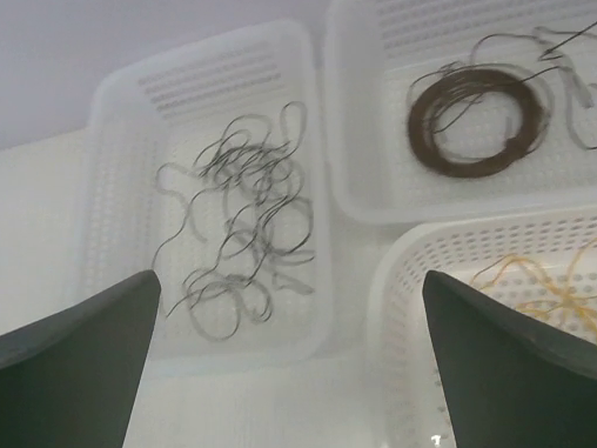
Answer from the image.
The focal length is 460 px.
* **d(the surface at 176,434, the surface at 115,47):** 45.0 centimetres
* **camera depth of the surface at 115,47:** 54.3 centimetres
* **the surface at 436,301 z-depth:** 13.8 centimetres
